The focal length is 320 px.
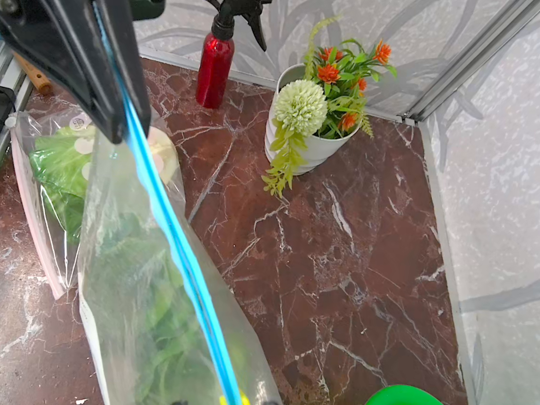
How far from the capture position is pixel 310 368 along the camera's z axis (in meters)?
0.425

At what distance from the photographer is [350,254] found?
526 millimetres

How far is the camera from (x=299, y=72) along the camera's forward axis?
19.77 inches

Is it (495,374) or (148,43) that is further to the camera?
(148,43)

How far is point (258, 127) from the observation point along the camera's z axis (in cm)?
57.9

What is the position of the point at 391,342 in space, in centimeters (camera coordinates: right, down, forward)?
(17.4, 19.4, 48.2)

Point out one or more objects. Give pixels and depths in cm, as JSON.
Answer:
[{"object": "red spray bottle", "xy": [216, 72], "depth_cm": 50.7}]

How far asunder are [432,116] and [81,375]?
0.765 m

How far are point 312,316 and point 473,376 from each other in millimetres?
267

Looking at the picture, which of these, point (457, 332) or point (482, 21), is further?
point (482, 21)

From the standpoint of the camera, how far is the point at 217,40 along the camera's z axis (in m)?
0.474

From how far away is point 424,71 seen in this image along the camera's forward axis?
69.7cm

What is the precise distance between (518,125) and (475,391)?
38.1 centimetres

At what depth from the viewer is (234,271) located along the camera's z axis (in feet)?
1.471

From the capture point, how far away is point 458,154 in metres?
0.657

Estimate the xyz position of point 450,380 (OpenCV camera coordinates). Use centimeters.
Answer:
(25.7, 24.4, 48.7)

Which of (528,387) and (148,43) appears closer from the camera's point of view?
(528,387)

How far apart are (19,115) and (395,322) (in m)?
0.601
